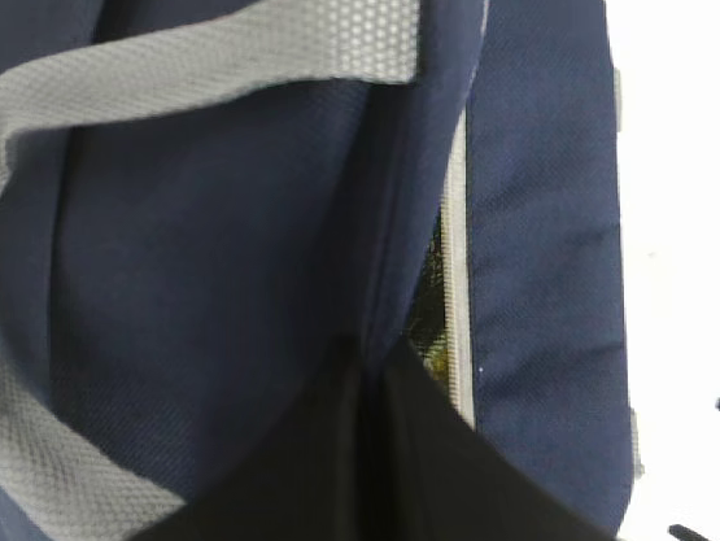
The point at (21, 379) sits 16.8 cm from the camera.
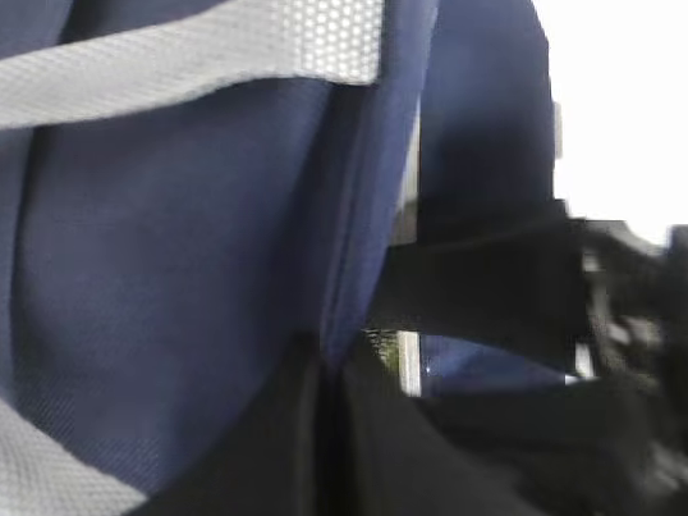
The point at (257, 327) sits 13.1 cm from the camera.
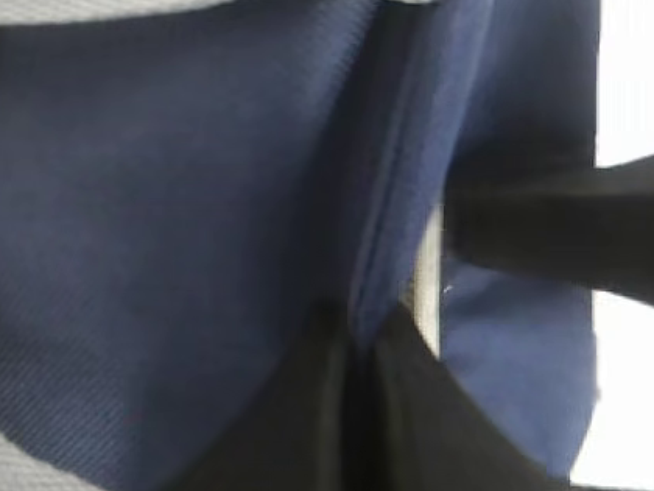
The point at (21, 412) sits 14.3 cm from the camera.
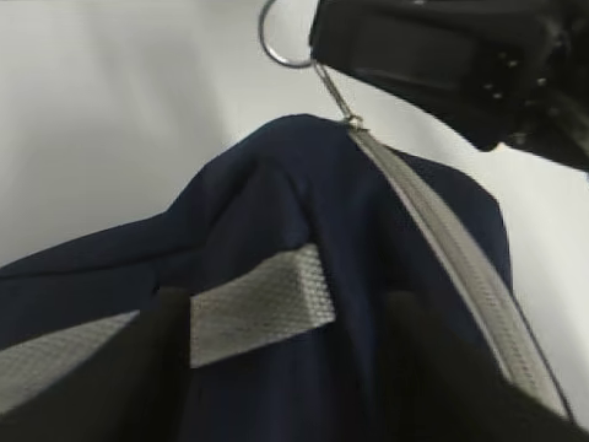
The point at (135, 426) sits 7.7 cm from the camera.
